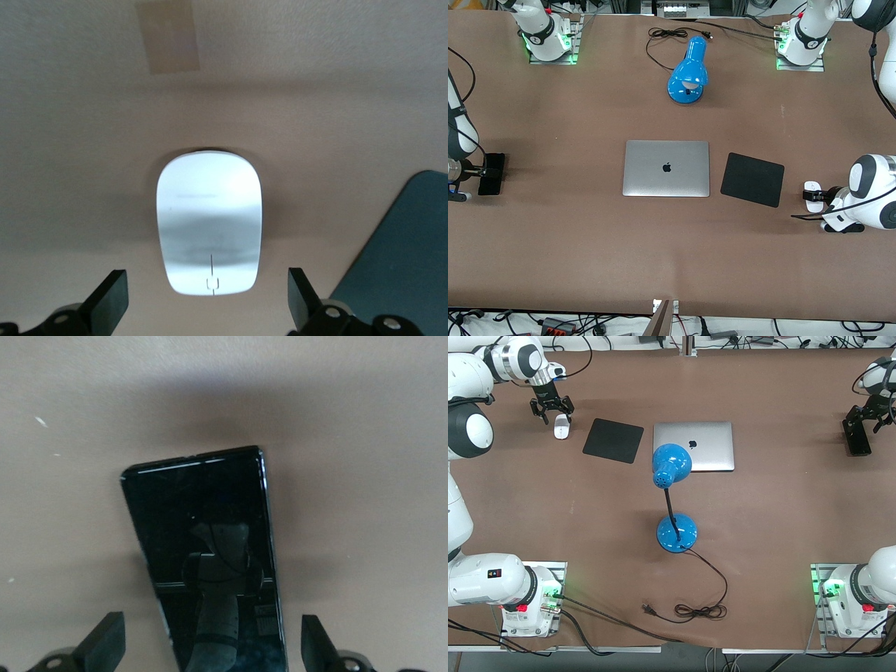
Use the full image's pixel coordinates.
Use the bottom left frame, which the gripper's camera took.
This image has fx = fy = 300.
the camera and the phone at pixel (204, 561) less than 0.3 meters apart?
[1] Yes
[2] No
1
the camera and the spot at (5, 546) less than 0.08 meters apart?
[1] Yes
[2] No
2
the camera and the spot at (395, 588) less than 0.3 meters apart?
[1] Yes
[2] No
1
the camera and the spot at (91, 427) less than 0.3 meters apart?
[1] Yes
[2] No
1
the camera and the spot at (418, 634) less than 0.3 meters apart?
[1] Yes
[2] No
1
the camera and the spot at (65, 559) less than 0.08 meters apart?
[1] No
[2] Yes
1
